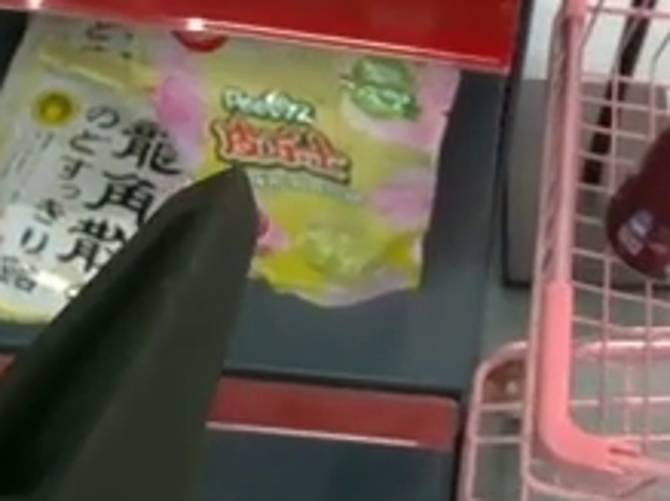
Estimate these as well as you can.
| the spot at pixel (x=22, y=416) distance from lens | 91 millimeters. |
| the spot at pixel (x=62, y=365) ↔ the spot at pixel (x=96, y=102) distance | 625 millimeters. |
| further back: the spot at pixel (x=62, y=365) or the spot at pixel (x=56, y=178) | The spot at pixel (x=56, y=178). |
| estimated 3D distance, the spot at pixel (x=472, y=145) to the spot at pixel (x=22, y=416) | 616 millimeters. |
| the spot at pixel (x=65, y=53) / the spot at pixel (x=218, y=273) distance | 638 millimeters. |
